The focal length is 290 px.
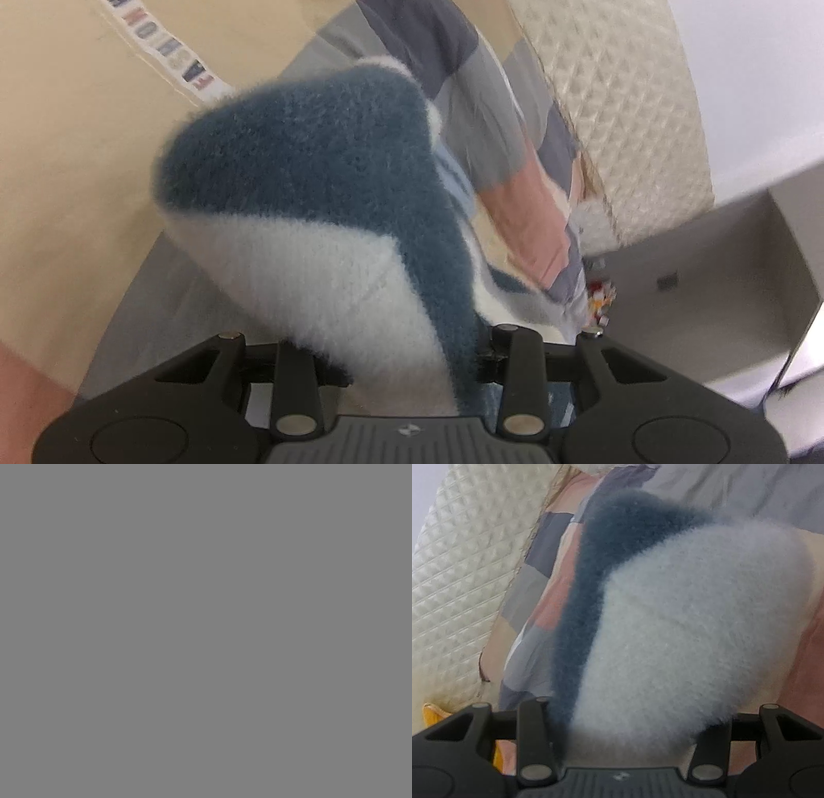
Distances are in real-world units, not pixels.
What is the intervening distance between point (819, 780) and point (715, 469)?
407 mm

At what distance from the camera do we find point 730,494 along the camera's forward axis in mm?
310

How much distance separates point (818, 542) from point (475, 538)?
87.8 centimetres

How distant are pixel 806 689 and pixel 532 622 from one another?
540 millimetres

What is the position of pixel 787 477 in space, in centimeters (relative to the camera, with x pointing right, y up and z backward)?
(17.4, 15.7, -23.1)

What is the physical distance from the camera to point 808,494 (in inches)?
8.12

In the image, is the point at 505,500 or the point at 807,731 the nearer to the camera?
the point at 807,731

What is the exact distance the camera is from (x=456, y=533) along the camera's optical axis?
30.33 inches

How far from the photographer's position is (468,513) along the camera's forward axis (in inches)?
30.04

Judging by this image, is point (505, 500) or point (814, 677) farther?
point (505, 500)

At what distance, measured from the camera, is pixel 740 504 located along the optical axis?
11.45 inches

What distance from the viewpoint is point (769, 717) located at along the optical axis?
79mm

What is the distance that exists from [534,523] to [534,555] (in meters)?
0.13

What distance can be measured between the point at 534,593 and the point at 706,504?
1.661 ft

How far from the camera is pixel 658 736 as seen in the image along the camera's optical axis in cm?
8.1

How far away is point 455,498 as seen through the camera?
0.74 metres

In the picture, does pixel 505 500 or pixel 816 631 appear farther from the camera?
pixel 505 500

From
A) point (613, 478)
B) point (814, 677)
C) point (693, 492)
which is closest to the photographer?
point (814, 677)

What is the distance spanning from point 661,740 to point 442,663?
3.272ft

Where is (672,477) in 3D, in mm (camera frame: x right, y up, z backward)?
(93, 262, -441)

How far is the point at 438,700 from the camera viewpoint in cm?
88.6

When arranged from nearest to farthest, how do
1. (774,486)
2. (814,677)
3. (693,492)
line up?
(814,677) < (774,486) < (693,492)

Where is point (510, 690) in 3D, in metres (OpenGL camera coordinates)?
(-0.252, -0.141, -0.638)
